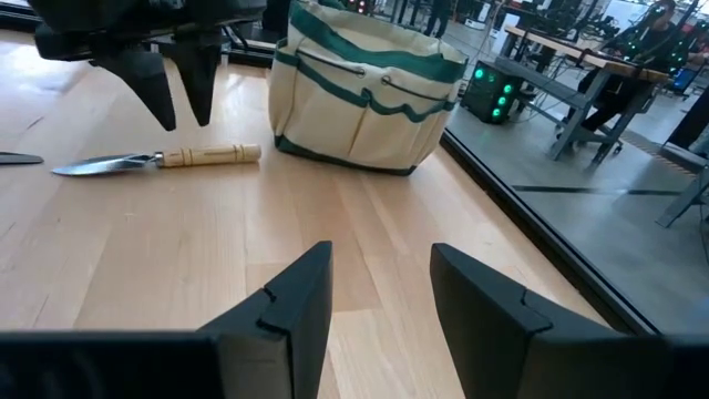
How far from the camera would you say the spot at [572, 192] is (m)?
2.55
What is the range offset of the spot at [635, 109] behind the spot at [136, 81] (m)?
2.54
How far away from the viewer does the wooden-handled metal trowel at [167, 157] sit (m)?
0.34
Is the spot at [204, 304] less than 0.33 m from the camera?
Yes
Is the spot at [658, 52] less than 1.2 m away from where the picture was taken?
No
